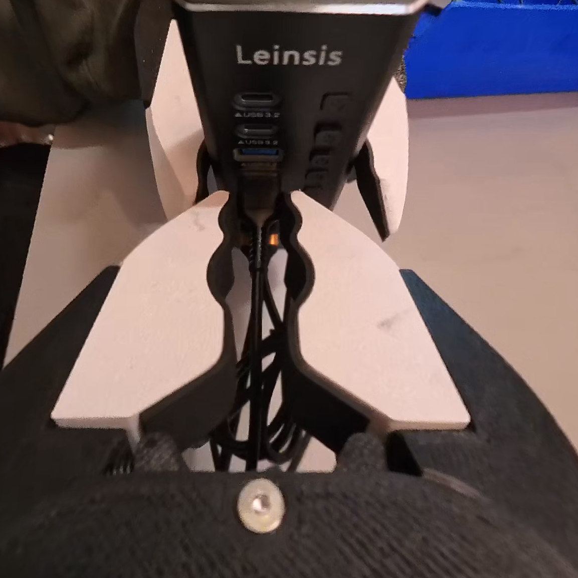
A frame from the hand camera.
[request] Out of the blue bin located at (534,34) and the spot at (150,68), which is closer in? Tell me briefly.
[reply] The spot at (150,68) is nearer.
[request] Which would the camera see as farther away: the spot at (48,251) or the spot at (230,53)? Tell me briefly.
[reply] The spot at (48,251), by depth.
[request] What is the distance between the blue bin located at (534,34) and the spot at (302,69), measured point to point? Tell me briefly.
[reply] Roughly 32.2 cm in a straight line.
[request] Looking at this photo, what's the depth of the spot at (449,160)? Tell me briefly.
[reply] It's about 34.4 cm away.
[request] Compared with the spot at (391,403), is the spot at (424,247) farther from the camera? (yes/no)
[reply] Yes
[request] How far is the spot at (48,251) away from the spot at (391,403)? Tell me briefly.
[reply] My estimate is 24.4 cm.
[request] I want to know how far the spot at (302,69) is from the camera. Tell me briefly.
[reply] It's roughly 8.4 cm from the lens.
